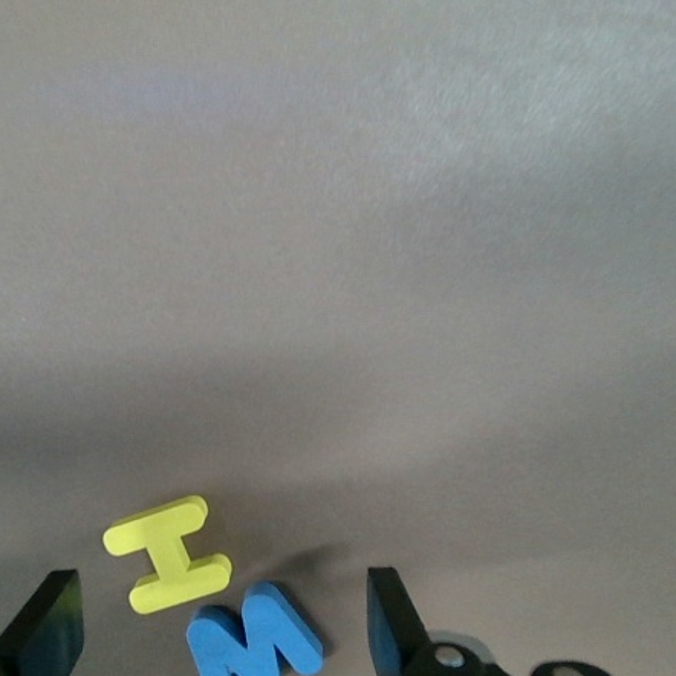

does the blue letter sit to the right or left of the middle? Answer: Left.
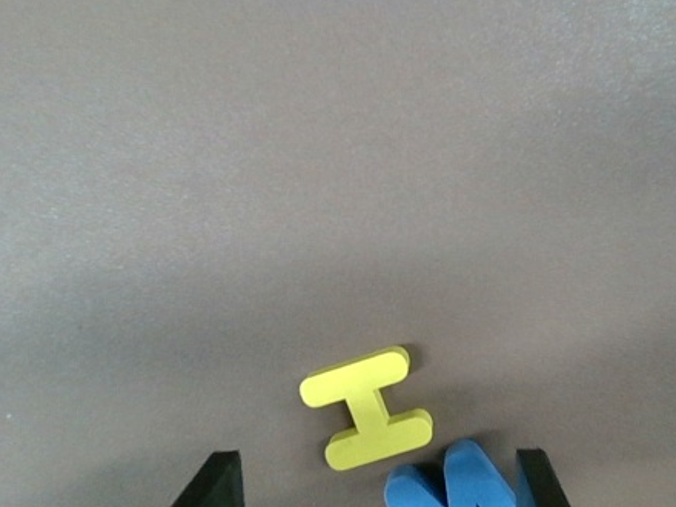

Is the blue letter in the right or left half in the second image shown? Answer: Right.
